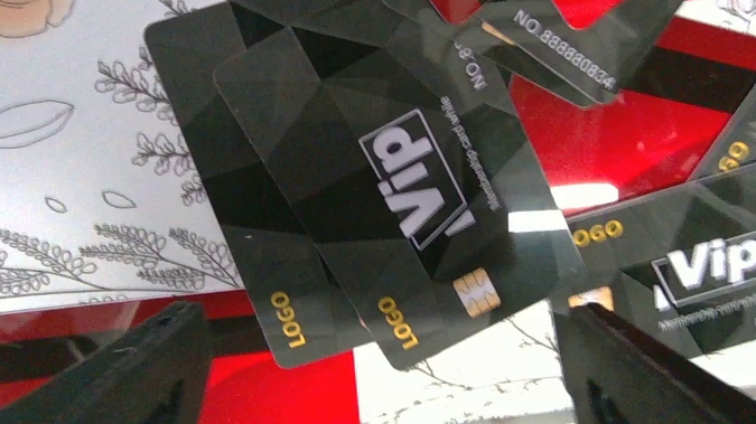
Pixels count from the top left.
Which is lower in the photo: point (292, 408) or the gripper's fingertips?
point (292, 408)
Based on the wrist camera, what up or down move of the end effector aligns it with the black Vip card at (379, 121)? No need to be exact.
up by 3 centimetres
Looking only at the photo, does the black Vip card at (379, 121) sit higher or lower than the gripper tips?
higher
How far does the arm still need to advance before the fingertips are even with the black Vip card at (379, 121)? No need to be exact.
3 centimetres
